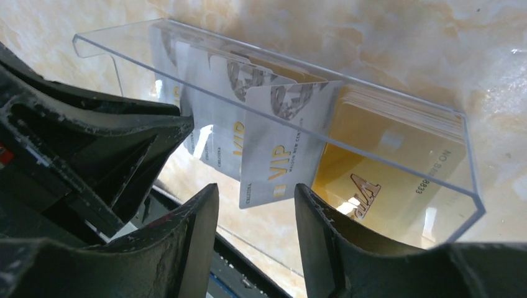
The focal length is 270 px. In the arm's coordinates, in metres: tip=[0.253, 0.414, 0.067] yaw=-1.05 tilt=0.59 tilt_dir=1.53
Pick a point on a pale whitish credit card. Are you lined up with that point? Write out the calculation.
Pale whitish credit card: pixel (282, 150)
Where the gripper would land: (260, 183)
Offset right in the picture ≈ 0.008 m
Offset up in the picture ≈ 0.020 m
Picture right, in the arm's axes = (cos(yaw), sin(yaw)) = (cos(-1.05), sin(-1.05)) = (0.498, -0.867)
Picture up, in the arm's axes = (-sin(yaw), cos(yaw)) = (0.867, 0.498)
Move = offset right × picture right + offset up × picture up = 0.008 × (0.498, -0.867) + 0.020 × (0.867, 0.498) = (0.021, 0.003) m
New position = tip + move = (0.253, 0.414) + (0.021, 0.003) = (0.274, 0.417) m
Length of the move = √(0.021² + 0.003²) = 0.021 m
Lined up (within 0.02 m)? 0.021 ≥ 0.02, so no
